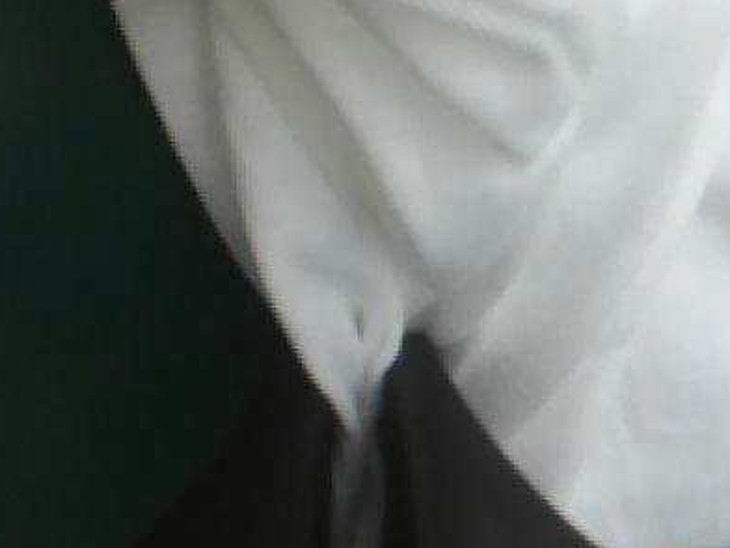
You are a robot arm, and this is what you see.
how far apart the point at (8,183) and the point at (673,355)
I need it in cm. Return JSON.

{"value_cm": 9.0}

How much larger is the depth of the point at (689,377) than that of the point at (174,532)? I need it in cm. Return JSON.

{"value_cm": 5.5}

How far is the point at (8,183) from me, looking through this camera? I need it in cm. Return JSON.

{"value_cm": 10.0}

